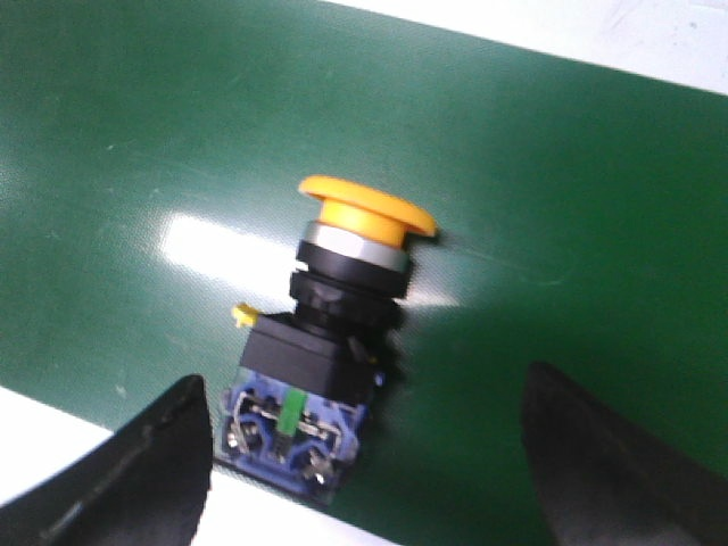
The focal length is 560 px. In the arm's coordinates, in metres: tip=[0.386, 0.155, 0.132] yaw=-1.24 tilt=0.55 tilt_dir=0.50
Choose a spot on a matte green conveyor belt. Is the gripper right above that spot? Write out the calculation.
Matte green conveyor belt: at (570, 179)
Where the gripper would land: (391, 398)
Gap right in the picture ≈ 0.055 m
Gap up in the picture ≈ 0.062 m
Picture right, in the arm's axes = (cos(yaw), sin(yaw)) = (cos(-1.24), sin(-1.24)) = (0.325, -0.946)
Picture up, in the arm's axes = (-sin(yaw), cos(yaw)) = (0.946, 0.325)
Move = gap right × picture right + gap up × picture up = 0.055 × (0.325, -0.946) + 0.062 × (0.946, 0.325) = (0.077, -0.032) m
Target = tip + move = (0.386, 0.155) + (0.077, -0.032) = (0.463, 0.123) m
Length of the move = √(0.077² + (-0.032)²) = 0.083 m
Lined up (within 0.02 m)? 0.083 ≥ 0.02, so no
